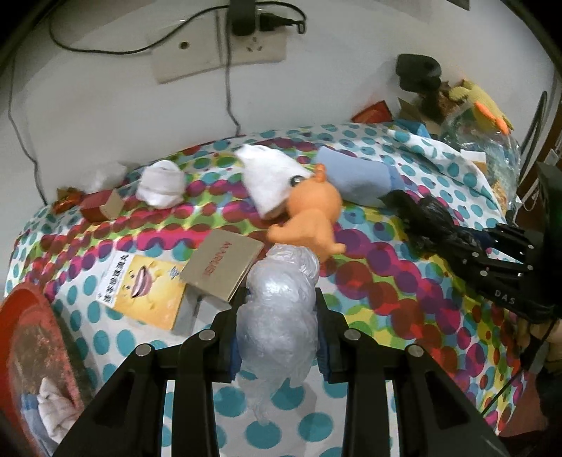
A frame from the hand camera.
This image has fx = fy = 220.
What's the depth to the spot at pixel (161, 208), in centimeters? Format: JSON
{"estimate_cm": 20.5}

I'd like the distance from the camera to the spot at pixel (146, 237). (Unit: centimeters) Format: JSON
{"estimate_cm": 19.8}

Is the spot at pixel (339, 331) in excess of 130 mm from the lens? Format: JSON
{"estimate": false}

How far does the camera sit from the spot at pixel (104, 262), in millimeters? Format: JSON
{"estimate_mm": 177}

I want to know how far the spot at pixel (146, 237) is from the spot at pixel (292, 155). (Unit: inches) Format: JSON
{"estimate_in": 8.0}

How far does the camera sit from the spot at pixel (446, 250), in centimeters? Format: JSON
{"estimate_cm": 16.5}

